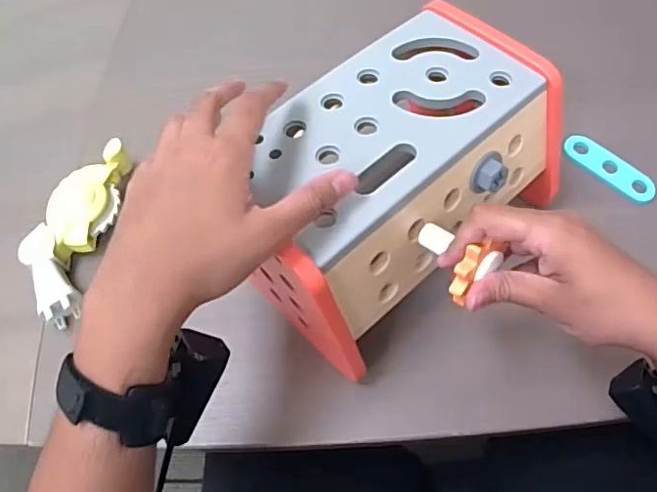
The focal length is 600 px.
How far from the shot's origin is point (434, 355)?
0.480 metres

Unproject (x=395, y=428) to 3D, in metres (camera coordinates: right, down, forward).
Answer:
(0.053, 0.143, 0.456)

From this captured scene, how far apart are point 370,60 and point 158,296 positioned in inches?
9.65

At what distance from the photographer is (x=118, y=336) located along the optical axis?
11.68 inches

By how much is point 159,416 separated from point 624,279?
0.270 meters

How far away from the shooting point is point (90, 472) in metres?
0.287

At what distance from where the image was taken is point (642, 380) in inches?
14.10

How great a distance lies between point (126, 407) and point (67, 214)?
330mm

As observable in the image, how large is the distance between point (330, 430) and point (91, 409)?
0.225m

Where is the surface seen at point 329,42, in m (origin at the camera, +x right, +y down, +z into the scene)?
(0.000, -0.274, 0.776)

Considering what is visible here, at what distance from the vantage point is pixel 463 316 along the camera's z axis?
1.610 feet

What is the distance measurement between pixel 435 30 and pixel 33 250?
421 mm

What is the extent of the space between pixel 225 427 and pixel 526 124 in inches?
13.15

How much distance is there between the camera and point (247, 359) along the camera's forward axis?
1.630 feet

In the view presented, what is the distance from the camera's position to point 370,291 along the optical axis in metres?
0.406

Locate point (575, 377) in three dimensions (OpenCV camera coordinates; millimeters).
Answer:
(200, 104, 449)

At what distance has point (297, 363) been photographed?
0.496m

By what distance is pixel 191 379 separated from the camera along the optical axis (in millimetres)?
347
